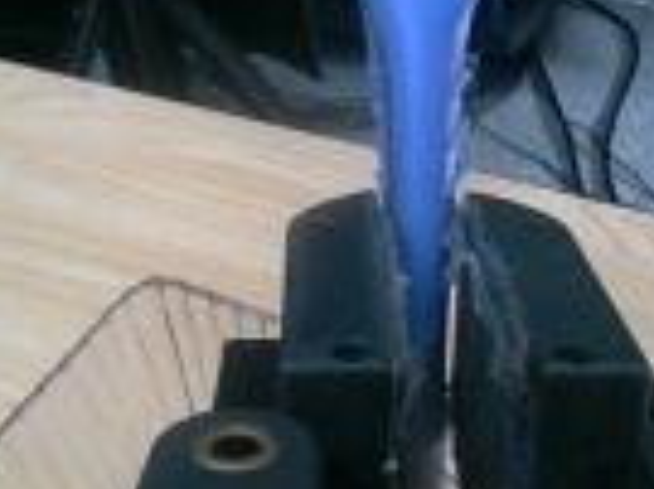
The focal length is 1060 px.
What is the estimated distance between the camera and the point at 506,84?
1.64 m

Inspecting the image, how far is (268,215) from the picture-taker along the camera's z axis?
1.348 feet

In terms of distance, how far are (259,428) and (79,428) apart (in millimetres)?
127

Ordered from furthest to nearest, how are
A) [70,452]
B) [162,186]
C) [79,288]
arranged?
1. [162,186]
2. [79,288]
3. [70,452]

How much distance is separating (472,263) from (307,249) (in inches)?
0.57

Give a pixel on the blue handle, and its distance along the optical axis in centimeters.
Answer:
[409, 75], 9.6 centimeters

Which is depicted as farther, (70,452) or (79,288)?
(79,288)

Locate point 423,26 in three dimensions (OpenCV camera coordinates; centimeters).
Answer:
(0.9, -2.0, 9.5)

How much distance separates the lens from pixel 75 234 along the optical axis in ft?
1.38

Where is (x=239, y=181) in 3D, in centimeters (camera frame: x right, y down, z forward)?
(-3.6, -2.6, 43.5)

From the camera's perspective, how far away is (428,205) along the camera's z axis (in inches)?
3.88

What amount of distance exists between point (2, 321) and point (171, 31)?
1.21 meters

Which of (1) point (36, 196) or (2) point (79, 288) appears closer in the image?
(2) point (79, 288)

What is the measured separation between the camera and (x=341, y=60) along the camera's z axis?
1.56 meters

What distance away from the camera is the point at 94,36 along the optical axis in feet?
4.88

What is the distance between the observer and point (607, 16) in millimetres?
1781

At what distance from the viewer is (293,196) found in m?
0.42

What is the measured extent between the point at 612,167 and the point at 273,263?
113.6cm
